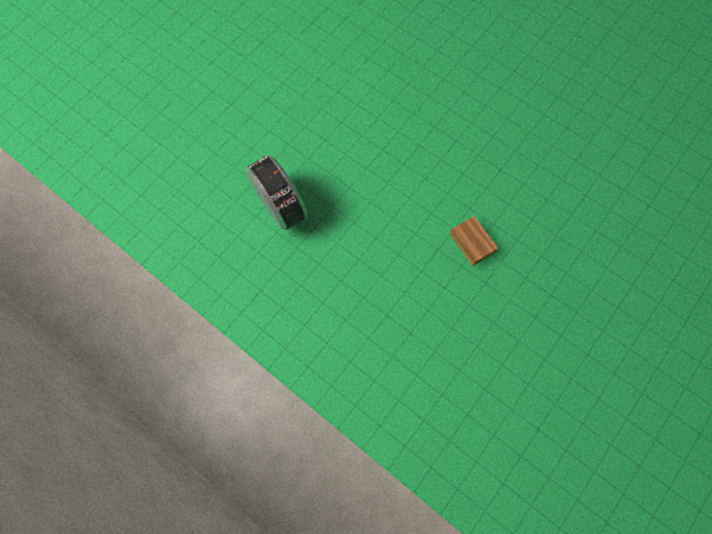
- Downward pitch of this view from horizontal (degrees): 72
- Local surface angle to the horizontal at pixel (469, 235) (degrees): 0
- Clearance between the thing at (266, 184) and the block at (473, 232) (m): 0.171
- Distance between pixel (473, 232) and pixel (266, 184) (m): 0.246
